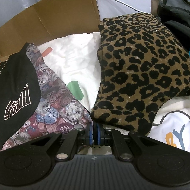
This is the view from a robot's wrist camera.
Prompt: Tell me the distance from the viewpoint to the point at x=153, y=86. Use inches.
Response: 6.6 inches

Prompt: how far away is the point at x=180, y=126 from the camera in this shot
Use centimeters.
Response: 13.8 centimeters

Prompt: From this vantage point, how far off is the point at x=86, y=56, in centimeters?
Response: 28.1 centimeters

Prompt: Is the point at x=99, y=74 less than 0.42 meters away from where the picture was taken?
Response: Yep

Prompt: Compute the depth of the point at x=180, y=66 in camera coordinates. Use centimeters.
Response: 14.9 centimeters

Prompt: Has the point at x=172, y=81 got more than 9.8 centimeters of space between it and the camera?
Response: Yep

